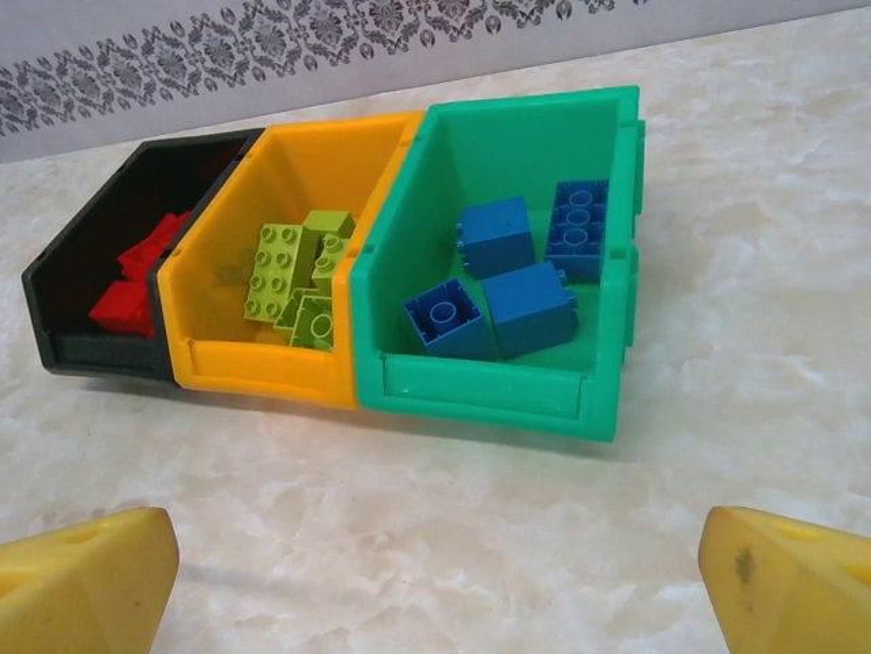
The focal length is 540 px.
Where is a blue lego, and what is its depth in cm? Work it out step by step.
Position in the image: (531, 305)
Endpoints: (492, 320), (575, 296)
Apparent size = sqrt((575 - 492)^2 + (320 - 296)^2) = 86 px
True size: about 4.2 cm
Depth = focal length * true size / apparent size = 540 * 4.2 / 86 = 26.4 cm
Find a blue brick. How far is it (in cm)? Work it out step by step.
Position in the image: (494, 232)
Endpoints: (457, 247), (530, 230)
Apparent size = sqrt((530 - 457)^2 + (247 - 230)^2) = 75 px
True size: about 4.2 cm
Depth = focal length * true size / apparent size = 540 * 4.2 / 75 = 30.2 cm
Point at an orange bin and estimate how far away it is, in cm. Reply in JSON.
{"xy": [331, 164], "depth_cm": 36.4}
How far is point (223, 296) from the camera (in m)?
0.326
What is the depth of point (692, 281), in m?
0.290
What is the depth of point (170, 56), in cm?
53.6
